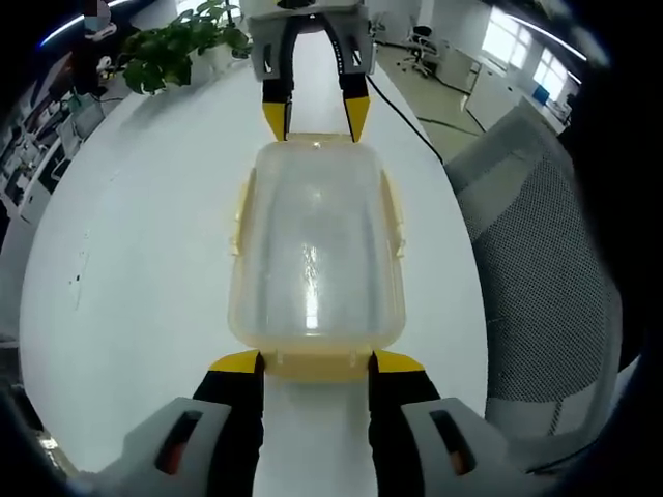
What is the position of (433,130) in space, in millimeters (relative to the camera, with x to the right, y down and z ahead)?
(1008, -1105, 1655)

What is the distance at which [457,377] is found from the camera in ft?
0.530

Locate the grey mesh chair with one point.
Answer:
(540, 300)

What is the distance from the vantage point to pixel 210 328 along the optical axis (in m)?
0.177

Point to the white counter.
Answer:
[135,270]

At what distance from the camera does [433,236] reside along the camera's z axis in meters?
0.229

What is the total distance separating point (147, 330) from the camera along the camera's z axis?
6.60 inches

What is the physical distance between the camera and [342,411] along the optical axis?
0.150 m

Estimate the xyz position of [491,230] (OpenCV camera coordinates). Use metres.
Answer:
(0.223, -0.026, 0.233)

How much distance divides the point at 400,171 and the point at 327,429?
0.306 m

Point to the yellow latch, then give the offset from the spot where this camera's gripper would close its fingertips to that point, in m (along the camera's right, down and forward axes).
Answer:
[316,364], offset (-0.002, 0.010, -0.020)

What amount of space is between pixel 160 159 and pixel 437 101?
9.547 ft

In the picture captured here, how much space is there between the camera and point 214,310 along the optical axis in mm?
185

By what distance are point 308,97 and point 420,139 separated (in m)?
0.223

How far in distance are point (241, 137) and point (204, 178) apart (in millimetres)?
94

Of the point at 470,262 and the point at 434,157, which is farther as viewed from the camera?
the point at 434,157

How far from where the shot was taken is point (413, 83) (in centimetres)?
218.5

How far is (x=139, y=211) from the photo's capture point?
231mm

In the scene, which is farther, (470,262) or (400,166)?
(400,166)

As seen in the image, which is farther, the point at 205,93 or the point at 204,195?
the point at 205,93
